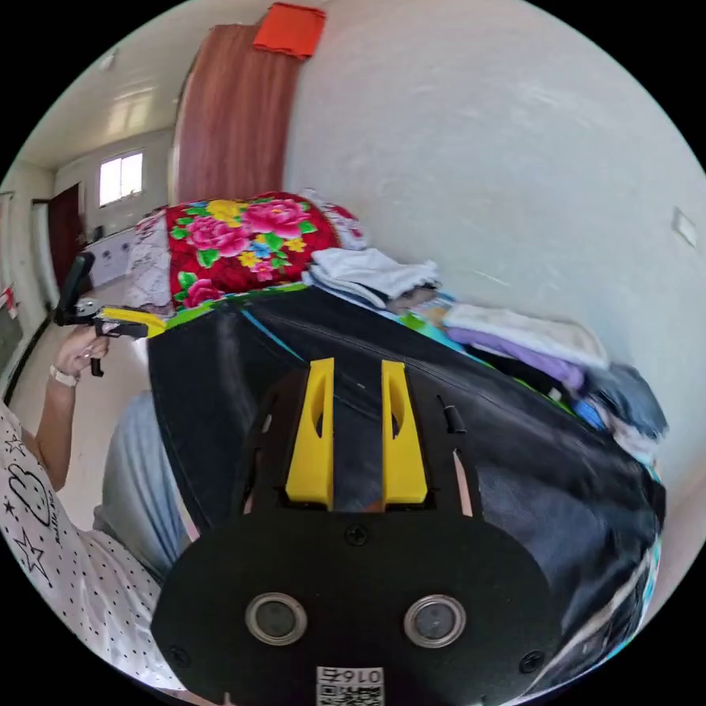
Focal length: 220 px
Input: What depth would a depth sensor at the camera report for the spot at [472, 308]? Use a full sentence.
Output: The camera is separated from the spot at [472, 308] by 0.630 meters.
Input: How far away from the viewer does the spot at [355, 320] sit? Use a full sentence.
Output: In camera coordinates, the spot at [355, 320] has a depth of 0.598 meters.
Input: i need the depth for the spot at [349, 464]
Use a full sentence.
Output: The distance between the lens and the spot at [349, 464] is 0.269 meters.
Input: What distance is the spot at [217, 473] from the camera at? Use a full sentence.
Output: Relative to the camera, the spot at [217, 473] sits at a depth of 0.237 meters.
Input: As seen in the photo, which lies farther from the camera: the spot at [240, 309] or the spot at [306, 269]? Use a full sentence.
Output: Of the spot at [240, 309] and the spot at [306, 269], the more remote from the camera is the spot at [306, 269].
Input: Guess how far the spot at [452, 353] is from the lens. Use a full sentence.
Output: The photo places the spot at [452, 353] at a depth of 0.517 meters.
